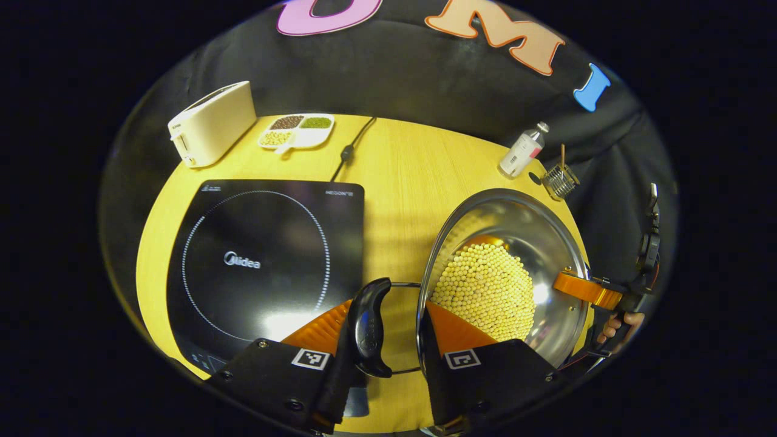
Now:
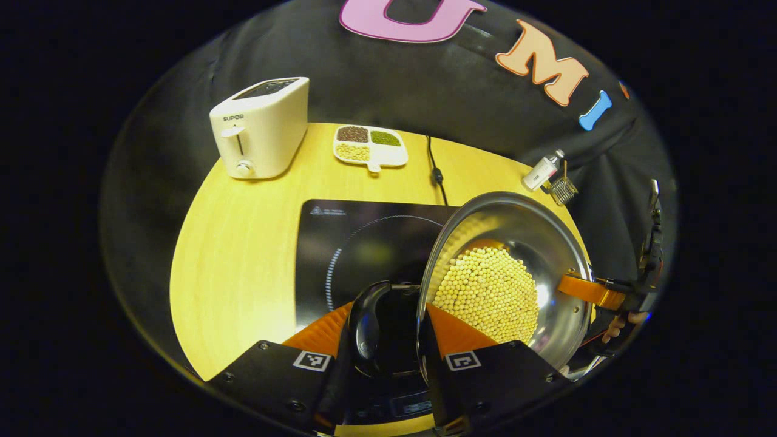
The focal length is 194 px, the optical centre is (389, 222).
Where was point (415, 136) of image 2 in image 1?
[355, 118]
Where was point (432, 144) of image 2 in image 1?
[374, 125]
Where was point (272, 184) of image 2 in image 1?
[209, 170]
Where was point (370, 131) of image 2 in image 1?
[306, 118]
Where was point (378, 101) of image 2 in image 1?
[318, 88]
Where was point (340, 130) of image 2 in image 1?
[278, 120]
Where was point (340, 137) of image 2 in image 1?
[273, 126]
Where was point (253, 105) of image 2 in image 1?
[190, 113]
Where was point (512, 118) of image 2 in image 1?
[477, 90]
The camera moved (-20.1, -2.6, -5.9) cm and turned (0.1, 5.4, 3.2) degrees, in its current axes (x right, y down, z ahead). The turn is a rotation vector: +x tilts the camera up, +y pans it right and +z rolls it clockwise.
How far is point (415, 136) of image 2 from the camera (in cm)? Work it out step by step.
In image 1: (355, 118)
Lens distortion: too large to triangulate
Depth by eye ≈ 46.5 cm
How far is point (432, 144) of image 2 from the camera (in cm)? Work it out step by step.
In image 1: (374, 125)
Lens distortion: too large to triangulate
Depth by eye ≈ 46.4 cm
